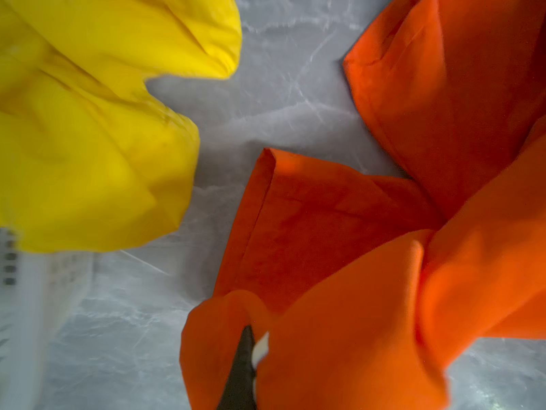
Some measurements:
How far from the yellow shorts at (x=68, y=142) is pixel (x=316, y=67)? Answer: 222 mm
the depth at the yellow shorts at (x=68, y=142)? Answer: 88 mm
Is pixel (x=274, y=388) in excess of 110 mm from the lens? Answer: no
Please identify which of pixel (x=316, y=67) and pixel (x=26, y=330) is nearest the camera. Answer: pixel (x=26, y=330)
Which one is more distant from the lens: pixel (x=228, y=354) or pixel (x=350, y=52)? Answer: pixel (x=350, y=52)
